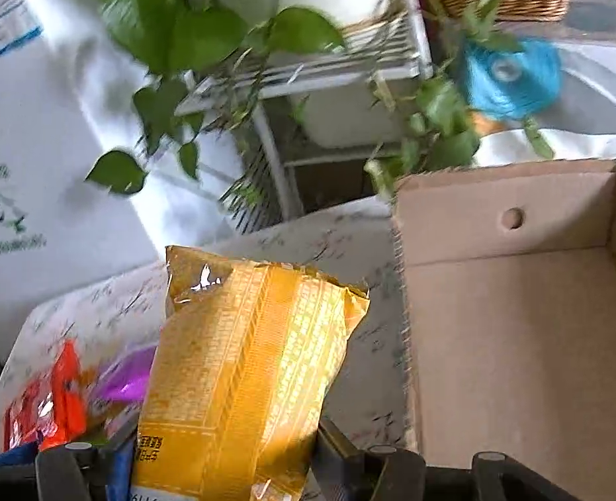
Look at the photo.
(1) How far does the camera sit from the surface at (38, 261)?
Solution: 0.574 metres
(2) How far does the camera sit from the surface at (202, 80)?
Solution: 0.458 metres
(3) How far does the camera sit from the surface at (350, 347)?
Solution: 0.368 metres
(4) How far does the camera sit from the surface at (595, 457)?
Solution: 0.240 metres
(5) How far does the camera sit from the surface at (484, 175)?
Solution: 0.348 metres
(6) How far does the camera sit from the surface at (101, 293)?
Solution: 0.516 metres
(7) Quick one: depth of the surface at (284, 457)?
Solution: 0.106 metres
